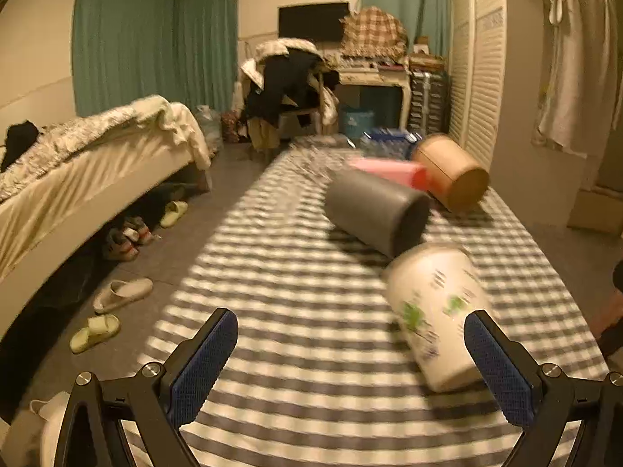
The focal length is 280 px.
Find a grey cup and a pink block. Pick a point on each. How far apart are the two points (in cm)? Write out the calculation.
Grey cup: at (386, 214), depth ≈ 24.1 cm
Pink block: at (408, 173), depth ≈ 31.3 cm
Offset across the image ≈ 6.4 cm
Depth offset = 31.3 − 24.1 = 7.2 cm
Straight-line distance = √(offset across the image² + depth offset²) = √(6.4² + 7.2²) = 9.6 cm
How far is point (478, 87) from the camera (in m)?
1.48
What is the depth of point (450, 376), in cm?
13.2
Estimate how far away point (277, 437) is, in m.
0.13
